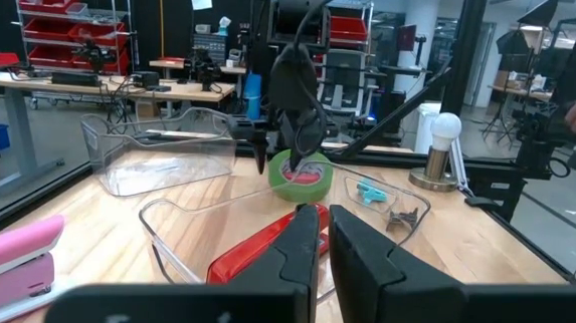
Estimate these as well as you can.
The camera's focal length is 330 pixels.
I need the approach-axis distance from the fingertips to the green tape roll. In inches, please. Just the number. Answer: 16
